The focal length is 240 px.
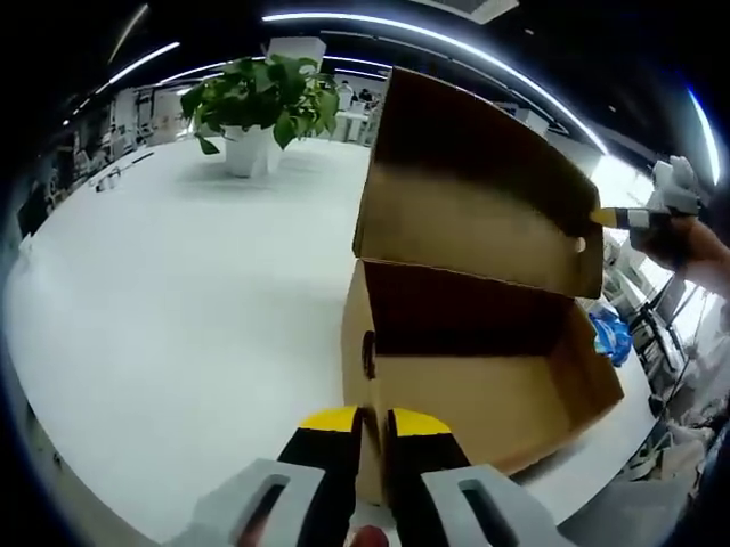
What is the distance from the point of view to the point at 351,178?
542mm

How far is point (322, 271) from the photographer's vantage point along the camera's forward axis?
0.285 meters

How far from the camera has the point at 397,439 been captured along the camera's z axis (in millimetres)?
80

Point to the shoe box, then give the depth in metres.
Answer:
[479, 382], 0.206 metres

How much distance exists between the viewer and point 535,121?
323.2 centimetres

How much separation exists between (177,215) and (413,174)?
0.397m

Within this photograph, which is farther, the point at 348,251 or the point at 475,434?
the point at 348,251

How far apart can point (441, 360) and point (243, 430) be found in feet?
0.599

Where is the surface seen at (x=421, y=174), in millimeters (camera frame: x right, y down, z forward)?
(36, -96, 171)

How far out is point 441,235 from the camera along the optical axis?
0.195 m

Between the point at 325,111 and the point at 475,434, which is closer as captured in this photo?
the point at 475,434

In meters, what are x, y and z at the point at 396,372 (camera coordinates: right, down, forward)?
(0.018, 0.065, 0.197)

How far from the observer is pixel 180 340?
172mm

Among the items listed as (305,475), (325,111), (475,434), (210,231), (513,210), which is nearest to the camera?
(305,475)

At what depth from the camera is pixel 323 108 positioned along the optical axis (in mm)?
389

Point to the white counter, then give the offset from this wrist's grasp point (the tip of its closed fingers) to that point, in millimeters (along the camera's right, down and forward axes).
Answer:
(171, 296), offset (-226, -49, 74)

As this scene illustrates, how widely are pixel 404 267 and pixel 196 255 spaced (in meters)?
0.269

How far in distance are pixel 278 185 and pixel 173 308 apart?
345 millimetres

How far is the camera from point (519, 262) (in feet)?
0.721
